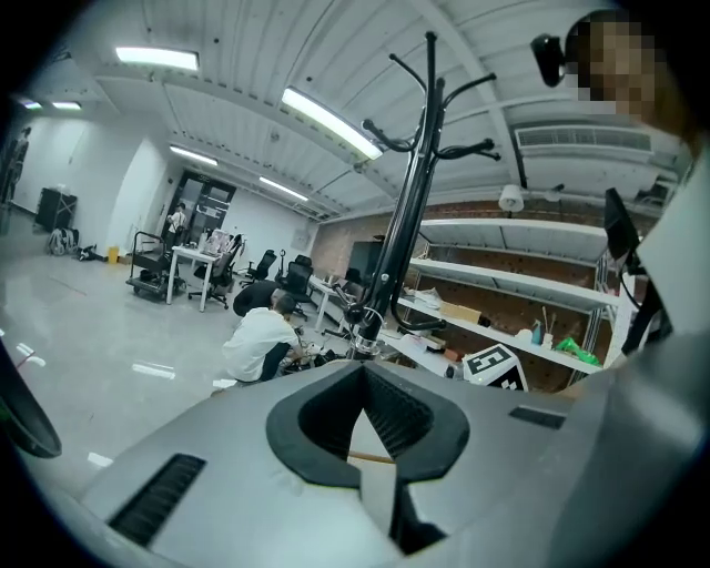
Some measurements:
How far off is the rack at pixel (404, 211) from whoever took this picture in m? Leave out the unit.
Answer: 0.27
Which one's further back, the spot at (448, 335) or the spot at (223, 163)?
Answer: spot at (223, 163)
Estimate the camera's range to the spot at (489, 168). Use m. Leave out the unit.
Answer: 1.48
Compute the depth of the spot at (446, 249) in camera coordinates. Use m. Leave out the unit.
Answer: 2.00
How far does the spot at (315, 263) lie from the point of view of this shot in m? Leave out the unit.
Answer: 5.13
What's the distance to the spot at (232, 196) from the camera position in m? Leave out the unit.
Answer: 4.04
